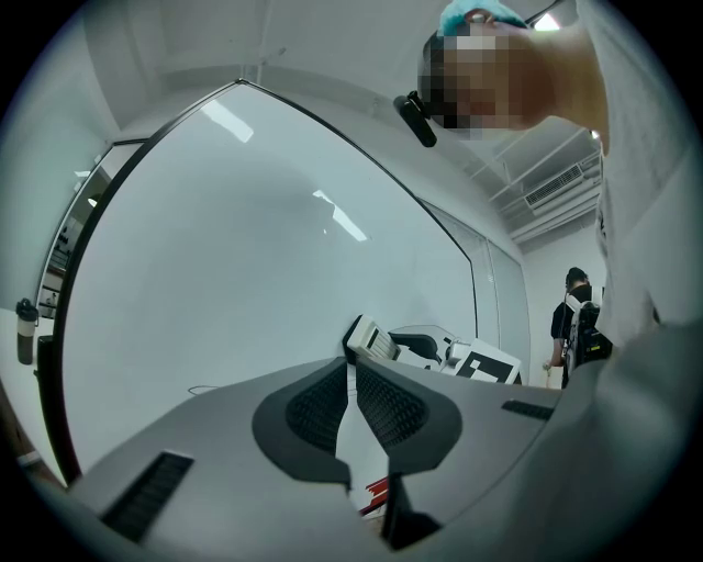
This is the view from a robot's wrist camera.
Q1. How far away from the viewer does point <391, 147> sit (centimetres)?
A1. Around 132.6 centimetres.

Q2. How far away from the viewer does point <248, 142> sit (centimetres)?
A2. Around 19.5 centimetres.

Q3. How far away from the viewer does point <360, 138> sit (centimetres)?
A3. Around 122.4 centimetres.

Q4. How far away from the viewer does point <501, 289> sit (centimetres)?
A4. Around 137.4 centimetres.

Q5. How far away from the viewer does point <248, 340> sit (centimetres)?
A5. Around 16.7 centimetres.

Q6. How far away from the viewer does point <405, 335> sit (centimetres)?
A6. Around 25.5 centimetres.

